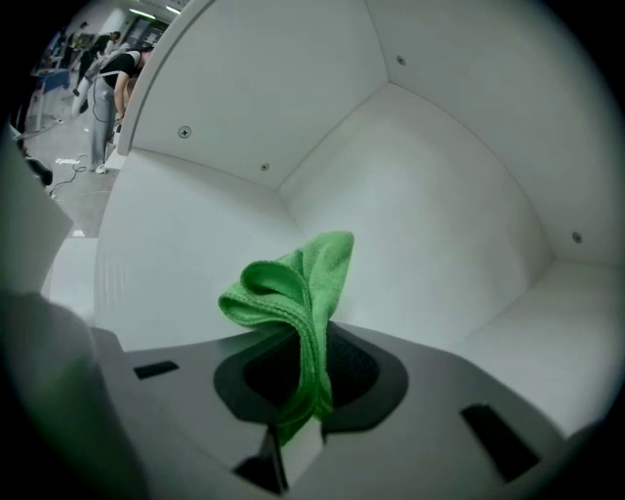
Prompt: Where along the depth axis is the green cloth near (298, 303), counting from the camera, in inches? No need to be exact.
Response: ~4 in

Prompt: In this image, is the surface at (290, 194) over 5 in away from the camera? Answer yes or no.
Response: Yes

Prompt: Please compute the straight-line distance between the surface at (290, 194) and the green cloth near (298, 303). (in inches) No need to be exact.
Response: ~9 in

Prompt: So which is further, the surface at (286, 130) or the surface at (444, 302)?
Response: The surface at (286, 130)

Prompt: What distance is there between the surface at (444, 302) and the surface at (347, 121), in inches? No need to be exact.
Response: ~12 in

